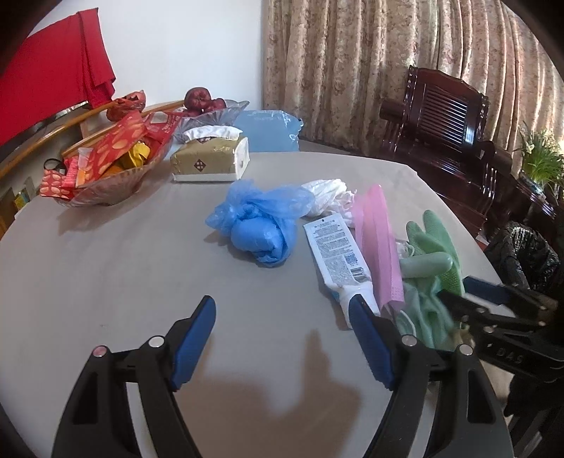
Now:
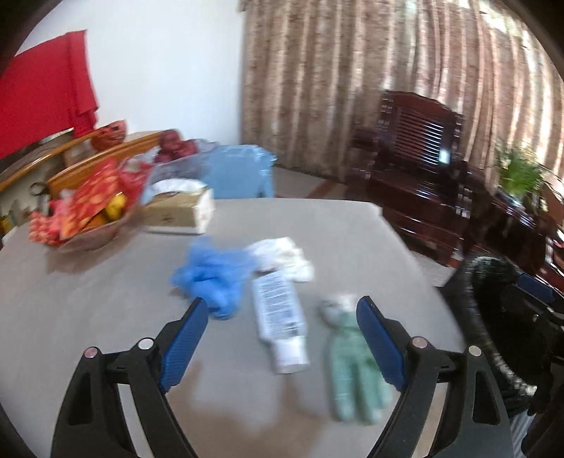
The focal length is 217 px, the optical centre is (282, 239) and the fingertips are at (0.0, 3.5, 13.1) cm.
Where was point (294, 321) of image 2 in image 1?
[360, 267]
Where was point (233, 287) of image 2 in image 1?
[287, 227]
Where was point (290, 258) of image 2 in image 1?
[344, 202]
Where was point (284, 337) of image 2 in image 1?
[352, 283]
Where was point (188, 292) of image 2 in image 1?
[229, 235]
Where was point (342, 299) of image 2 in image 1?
[404, 246]
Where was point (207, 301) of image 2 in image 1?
[257, 242]
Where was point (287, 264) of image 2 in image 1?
[340, 208]
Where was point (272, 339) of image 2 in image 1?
[339, 285]
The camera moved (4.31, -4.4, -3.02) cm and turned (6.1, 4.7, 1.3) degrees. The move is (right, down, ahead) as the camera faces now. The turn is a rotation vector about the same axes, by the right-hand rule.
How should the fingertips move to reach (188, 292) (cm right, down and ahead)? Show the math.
Same point in image 1: (229, 235)
Lens distortion: too large to triangulate
Estimated depth ≈ 22.9 cm
Right of the camera ≈ -11.0 cm
Down from the camera ≈ 6.2 cm
From the fingertips = (right, down, depth) - fingertips = (-11.0, 6.2, 22.9) - (0.0, 3.5, 13.1) = (-11.0, 2.7, 9.8) cm
Would the fingertips close on that exact spot? no
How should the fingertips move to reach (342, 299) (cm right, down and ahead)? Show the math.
Same point in image 1: (404, 246)
Lens distortion: too large to triangulate
Estimated depth ≈ 25.5 cm
Right of the camera ≈ 7.4 cm
Down from the camera ≈ 7.5 cm
From the fingertips = (right, down, depth) - fingertips = (7.4, 7.5, 25.5) - (0.0, 3.5, 13.1) = (7.4, 4.0, 12.4) cm
Would the fingertips close on that exact spot? no
